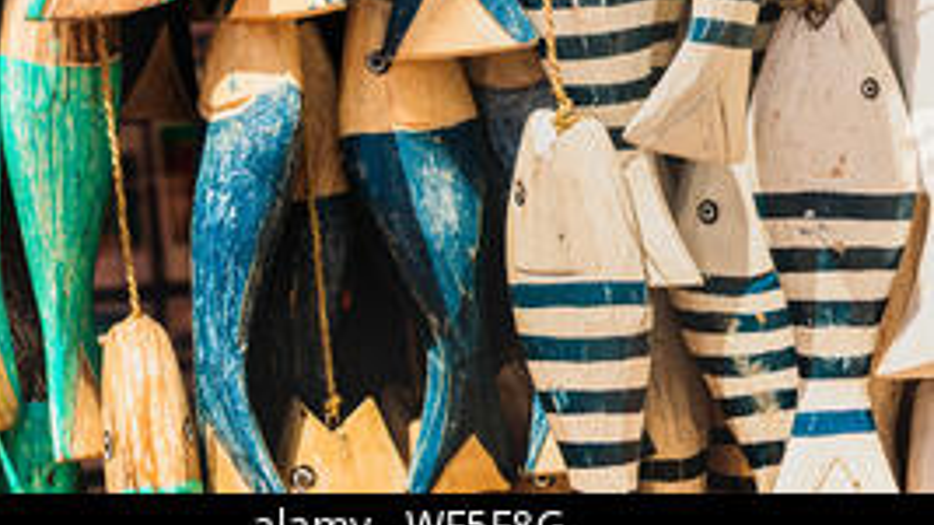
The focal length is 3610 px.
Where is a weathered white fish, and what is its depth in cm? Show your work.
Pixel: (834, 232)
Endpoints: (837, 5), (837, 491)
Apparent size = 491 - 5 = 486 px
Real size: about 14.5 cm
Distance from the camera = focal length * real size / apparent size = 3610 * 14.5 / 486 = 107.7 cm
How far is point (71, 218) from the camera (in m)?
1.109
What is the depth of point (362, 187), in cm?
112.3
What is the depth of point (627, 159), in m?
1.083
